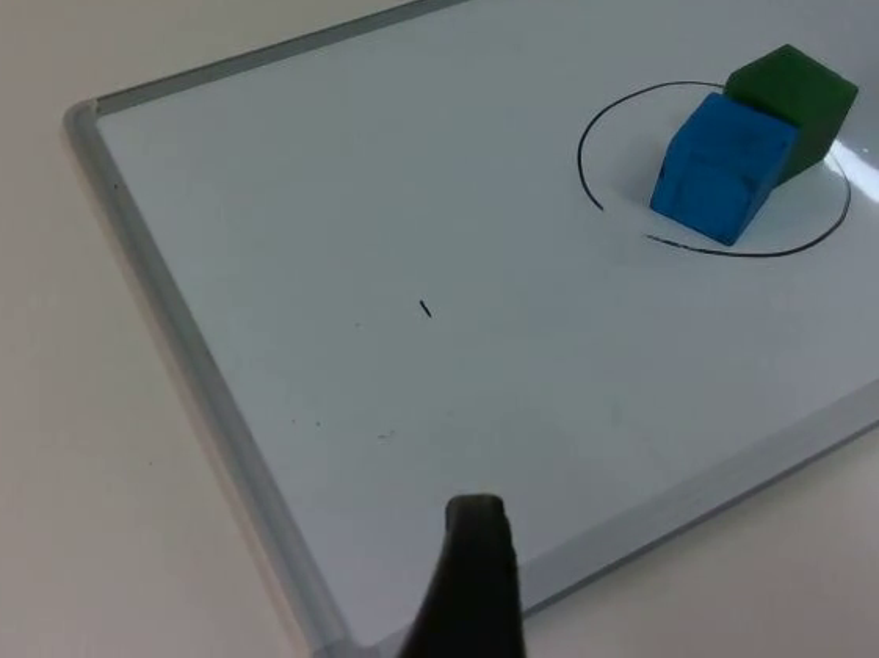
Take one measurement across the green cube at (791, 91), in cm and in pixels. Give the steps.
Physical size ≈ 6.5 cm
Endpoints: (769, 53), (827, 151)
Apparent size = sqrt((827 - 769)^2 + (151 - 53)^2) = 114 px
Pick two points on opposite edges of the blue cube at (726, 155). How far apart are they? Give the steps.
Physical size ≈ 6.7 cm
Endpoints: (690, 228), (750, 109)
Apparent size = sqrt((750 - 690)^2 + (228 - 109)^2) = 133 px
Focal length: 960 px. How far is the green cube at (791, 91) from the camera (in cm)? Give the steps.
Depth = focal length * physical size / apparent size = 960 * 6.5 / 114 = 54.7 cm
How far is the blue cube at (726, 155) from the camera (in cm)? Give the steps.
Depth = focal length * physical size / apparent size = 960 * 6.7 / 133 = 48.4 cm
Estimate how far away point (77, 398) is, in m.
0.46
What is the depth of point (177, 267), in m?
0.51
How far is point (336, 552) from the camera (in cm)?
40.3
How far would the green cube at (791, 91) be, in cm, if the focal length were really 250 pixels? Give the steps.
Depth = focal length * physical size / apparent size = 250 * 6.5 / 114 = 14.3 cm
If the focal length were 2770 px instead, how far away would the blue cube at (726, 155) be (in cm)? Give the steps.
Depth = focal length * physical size / apparent size = 2770 * 6.7 / 133 = 139.5 cm
